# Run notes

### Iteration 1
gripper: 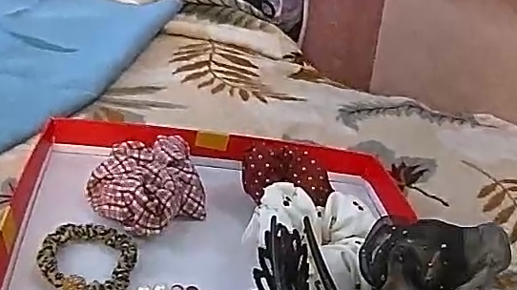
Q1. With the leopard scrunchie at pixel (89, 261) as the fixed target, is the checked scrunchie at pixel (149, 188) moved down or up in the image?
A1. down

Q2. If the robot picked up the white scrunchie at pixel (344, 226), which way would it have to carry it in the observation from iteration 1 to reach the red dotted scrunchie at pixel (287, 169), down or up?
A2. up


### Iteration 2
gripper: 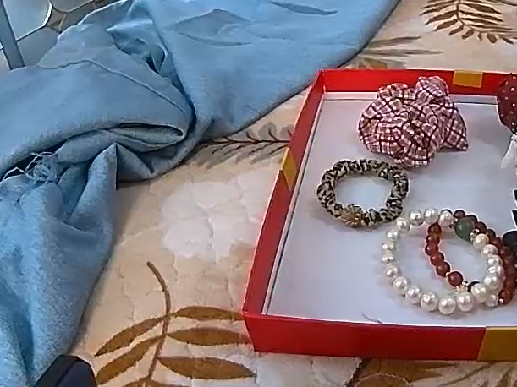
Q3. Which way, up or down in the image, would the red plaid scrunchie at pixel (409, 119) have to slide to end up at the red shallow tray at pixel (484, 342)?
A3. down

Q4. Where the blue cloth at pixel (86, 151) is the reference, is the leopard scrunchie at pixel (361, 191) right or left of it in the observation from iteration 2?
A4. right

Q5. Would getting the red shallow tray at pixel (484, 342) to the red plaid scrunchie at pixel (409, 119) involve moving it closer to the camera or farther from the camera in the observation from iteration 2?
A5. farther

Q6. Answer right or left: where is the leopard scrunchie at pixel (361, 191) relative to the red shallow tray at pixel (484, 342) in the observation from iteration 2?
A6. left

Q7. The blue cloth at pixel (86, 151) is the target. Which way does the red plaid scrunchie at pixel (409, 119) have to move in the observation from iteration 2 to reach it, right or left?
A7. left

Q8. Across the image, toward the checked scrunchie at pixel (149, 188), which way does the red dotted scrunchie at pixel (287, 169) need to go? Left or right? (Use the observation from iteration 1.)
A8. left

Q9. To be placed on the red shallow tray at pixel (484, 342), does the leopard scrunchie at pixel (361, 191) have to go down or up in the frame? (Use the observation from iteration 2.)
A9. down

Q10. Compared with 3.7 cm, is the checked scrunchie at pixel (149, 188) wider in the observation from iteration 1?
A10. yes

